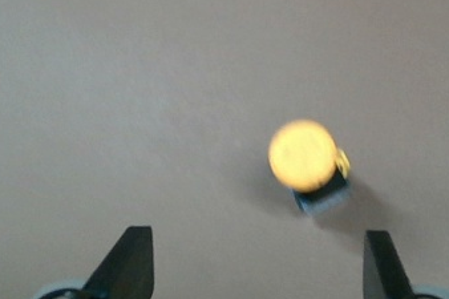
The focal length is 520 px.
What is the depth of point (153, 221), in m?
0.373
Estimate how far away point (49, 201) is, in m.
0.397
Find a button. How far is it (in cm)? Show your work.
Position in the image: (304, 158)
Endpoints: (283, 184), (336, 144)
Apparent size = sqrt((336 - 283)^2 + (184 - 144)^2) = 66 px
True size: about 3.7 cm
Distance from the camera = focal length * true size / apparent size = 520 * 3.7 / 66 = 29.2 cm
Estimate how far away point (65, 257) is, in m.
0.375
